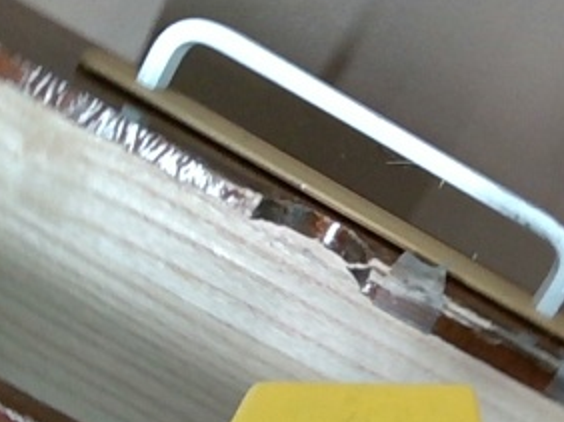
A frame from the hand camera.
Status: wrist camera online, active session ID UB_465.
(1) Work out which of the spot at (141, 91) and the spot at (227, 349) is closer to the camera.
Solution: the spot at (141, 91)
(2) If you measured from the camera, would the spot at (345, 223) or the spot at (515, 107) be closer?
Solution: the spot at (345, 223)
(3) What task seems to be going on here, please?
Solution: Possibly opening or closing a drawer
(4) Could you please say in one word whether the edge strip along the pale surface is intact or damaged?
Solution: Damaged
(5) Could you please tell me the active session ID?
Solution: The active session ID is UB_465.
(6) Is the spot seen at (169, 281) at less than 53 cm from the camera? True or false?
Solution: true
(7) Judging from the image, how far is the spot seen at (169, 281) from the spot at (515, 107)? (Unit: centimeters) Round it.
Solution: 20 cm
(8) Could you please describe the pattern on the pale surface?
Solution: Streaky wood grain lines
